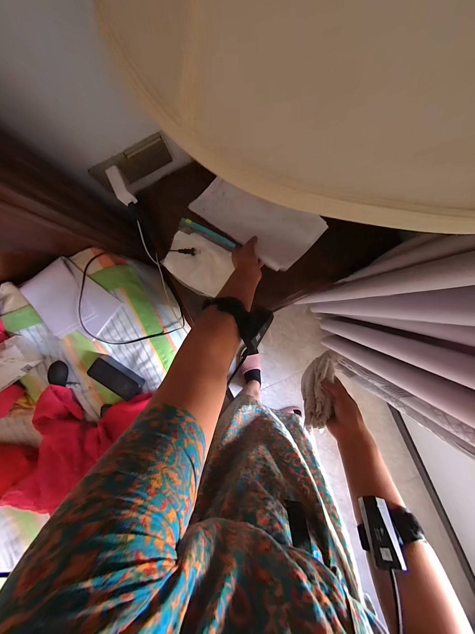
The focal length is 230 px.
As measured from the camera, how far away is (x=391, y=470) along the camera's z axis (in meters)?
1.28

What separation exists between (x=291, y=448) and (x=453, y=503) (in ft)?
3.99

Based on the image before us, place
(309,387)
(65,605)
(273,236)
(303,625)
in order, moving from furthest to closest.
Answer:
(273,236)
(309,387)
(303,625)
(65,605)

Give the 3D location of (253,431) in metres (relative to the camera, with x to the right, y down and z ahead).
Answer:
(0.043, 0.304, 0.618)

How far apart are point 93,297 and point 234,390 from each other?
2.847 feet

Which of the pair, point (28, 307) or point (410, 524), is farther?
point (28, 307)

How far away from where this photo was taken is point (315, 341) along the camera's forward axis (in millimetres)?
1198

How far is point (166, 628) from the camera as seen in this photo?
0.410 feet

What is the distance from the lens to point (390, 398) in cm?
70.7

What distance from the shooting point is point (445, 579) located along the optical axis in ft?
0.94

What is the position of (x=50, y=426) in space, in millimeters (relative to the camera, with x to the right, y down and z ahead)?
(-484, 284, 600)

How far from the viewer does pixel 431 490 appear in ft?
3.98

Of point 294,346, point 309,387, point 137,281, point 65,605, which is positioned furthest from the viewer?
point 294,346

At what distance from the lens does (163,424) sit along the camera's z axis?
218mm

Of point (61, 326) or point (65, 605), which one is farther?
point (61, 326)

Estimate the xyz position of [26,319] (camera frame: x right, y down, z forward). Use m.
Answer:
(-0.567, 0.007, 0.622)

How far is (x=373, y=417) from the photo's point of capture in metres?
1.30

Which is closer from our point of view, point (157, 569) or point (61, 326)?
point (157, 569)

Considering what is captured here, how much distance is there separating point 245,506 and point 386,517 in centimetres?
19.0

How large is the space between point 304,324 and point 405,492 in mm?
1138

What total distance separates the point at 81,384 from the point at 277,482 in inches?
21.70

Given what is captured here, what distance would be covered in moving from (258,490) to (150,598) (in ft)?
0.95

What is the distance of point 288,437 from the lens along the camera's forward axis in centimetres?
59.4
